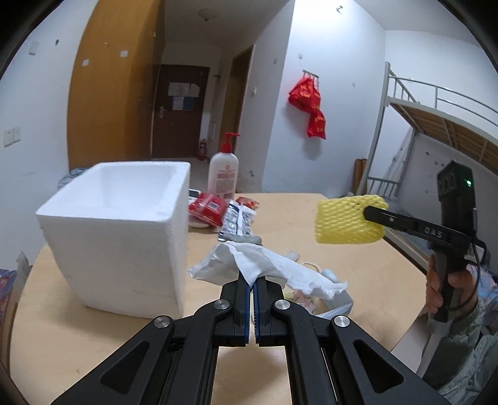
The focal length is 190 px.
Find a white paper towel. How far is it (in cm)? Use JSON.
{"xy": [220, 267], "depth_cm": 11.2}
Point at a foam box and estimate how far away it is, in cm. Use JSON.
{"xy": [115, 228], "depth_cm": 13.4}
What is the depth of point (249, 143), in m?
2.009
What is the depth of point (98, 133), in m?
1.075
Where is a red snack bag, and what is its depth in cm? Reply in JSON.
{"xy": [210, 208], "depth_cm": 40.0}
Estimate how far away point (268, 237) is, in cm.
43.2
